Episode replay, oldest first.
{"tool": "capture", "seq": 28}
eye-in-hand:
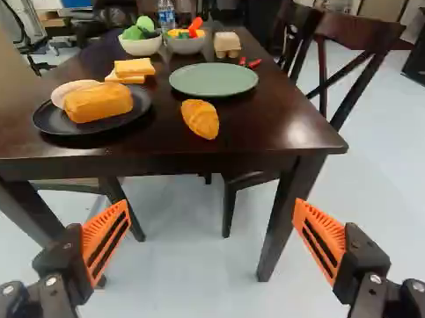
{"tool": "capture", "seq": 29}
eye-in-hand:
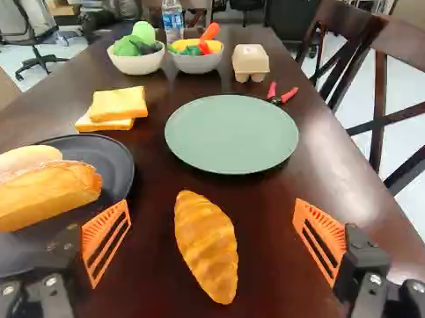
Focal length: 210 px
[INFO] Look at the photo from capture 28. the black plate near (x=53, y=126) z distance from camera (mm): 435
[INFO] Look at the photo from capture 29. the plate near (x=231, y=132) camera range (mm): 427
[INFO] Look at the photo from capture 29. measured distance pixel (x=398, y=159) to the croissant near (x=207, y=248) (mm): 1770
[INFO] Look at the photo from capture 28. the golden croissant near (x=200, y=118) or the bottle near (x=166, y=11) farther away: bottle
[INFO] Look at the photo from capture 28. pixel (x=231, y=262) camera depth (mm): 931
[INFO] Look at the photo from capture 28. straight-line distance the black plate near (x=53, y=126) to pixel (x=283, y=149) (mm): 468
